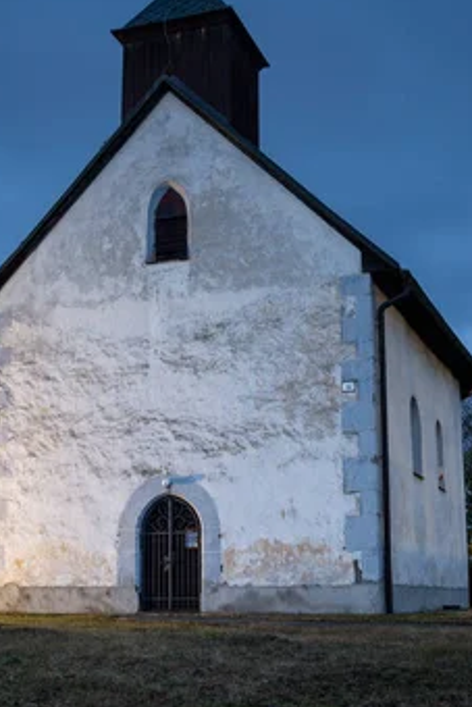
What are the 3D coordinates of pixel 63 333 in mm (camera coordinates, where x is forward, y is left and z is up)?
(18257, 2901, 333)

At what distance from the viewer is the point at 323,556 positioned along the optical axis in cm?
1599

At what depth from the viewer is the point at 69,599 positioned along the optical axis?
56.7 ft

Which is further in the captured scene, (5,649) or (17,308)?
(17,308)

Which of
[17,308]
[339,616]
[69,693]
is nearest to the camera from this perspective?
[69,693]

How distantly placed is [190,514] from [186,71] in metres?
8.27

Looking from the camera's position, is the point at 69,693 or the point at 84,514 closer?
the point at 69,693

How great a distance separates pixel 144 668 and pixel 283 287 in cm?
959

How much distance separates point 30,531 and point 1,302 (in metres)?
4.08

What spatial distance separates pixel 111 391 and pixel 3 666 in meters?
9.73

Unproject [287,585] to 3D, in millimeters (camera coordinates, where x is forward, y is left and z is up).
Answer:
(16088, -761, -3408)

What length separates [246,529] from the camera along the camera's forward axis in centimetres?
1646

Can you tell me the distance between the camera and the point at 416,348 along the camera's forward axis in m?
20.2

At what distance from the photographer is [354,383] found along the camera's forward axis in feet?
53.4

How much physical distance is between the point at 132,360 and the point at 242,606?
4.27 m

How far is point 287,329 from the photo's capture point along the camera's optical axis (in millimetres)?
16780

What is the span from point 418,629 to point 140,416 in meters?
6.33

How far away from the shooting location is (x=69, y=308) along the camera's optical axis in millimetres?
18319

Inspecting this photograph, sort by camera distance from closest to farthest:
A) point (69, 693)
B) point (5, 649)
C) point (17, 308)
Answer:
point (69, 693) < point (5, 649) < point (17, 308)

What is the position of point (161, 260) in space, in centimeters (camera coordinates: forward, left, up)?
(1790, 123, 151)

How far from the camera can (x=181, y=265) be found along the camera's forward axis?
17.6 metres

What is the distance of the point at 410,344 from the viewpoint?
64.2ft

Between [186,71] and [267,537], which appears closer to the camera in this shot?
[267,537]
